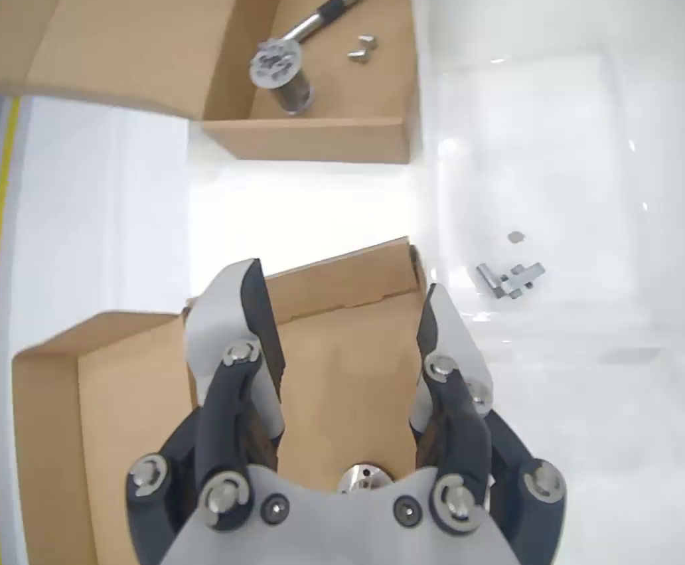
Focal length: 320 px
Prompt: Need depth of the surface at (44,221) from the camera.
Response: 1326 mm.

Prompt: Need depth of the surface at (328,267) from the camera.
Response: 221 mm.

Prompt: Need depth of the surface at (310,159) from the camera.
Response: 337 mm.

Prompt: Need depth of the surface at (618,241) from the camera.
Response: 271 mm.

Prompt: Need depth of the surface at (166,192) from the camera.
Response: 1108 mm.

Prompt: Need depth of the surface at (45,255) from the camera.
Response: 1284 mm.

